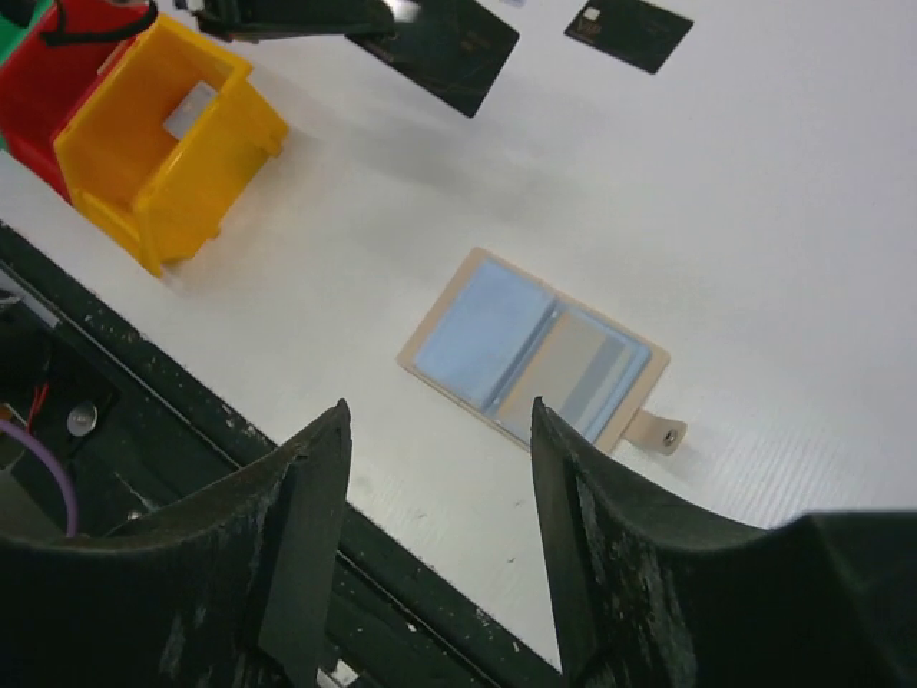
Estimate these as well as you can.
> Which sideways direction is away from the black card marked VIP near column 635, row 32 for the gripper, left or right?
left
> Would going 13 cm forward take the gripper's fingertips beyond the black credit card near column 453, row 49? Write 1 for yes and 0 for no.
0
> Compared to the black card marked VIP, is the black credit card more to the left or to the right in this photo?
left
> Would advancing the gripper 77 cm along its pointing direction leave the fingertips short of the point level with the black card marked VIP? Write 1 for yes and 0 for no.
0
